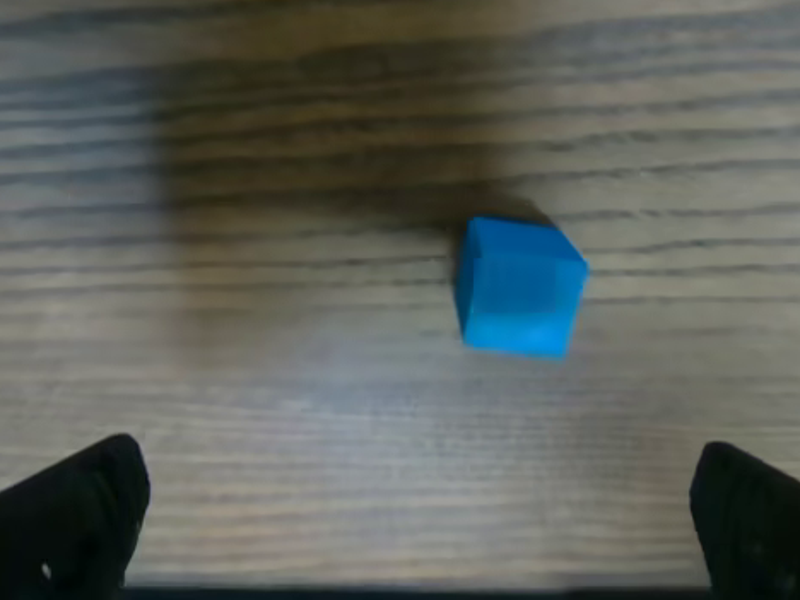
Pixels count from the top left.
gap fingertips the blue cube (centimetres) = 5
